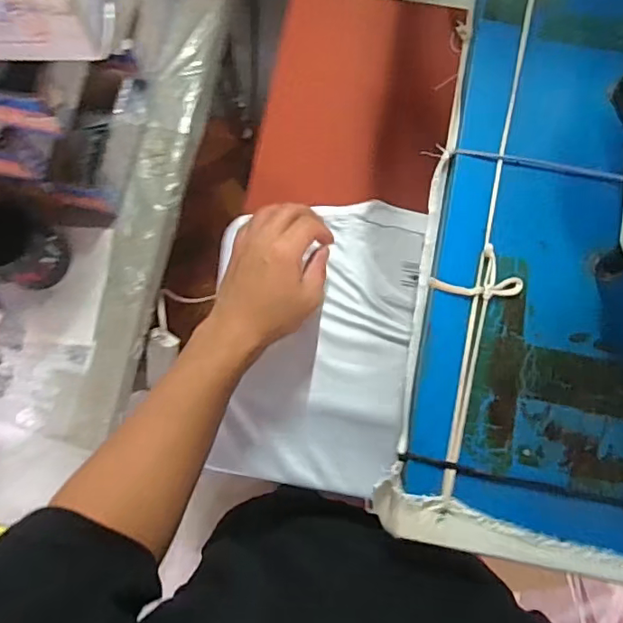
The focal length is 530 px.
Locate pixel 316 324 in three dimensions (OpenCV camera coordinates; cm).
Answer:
(0.5, 1.3, 52.2)

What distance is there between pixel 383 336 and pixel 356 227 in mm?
114

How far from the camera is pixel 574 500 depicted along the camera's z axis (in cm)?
37.7

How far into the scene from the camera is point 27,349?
2.126ft

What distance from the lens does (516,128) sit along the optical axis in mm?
453

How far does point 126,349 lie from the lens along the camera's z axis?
2.145 feet

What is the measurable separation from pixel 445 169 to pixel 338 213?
0.440 feet

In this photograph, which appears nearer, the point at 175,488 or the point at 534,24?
the point at 175,488

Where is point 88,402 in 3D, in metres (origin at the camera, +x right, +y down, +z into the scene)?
(-0.270, 0.110, 0.637)

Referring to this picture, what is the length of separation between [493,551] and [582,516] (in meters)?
0.069

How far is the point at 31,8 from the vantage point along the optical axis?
0.397 meters

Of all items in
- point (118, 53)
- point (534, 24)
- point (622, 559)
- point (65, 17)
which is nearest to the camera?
point (622, 559)

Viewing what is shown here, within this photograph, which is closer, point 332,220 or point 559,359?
point 559,359

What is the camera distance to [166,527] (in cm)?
38.7

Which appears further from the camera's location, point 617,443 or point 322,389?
point 322,389

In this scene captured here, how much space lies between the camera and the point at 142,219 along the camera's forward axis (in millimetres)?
679

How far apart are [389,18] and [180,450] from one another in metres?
0.504

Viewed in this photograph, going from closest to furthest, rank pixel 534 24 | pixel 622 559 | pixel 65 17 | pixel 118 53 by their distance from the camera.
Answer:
pixel 622 559 < pixel 65 17 < pixel 534 24 < pixel 118 53

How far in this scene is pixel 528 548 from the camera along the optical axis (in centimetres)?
37.0

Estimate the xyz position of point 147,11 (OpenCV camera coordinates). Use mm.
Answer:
(-209, -382, 673)

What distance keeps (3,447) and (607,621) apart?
1372mm

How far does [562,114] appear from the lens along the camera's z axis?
1.461ft

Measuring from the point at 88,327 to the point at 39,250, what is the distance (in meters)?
0.108
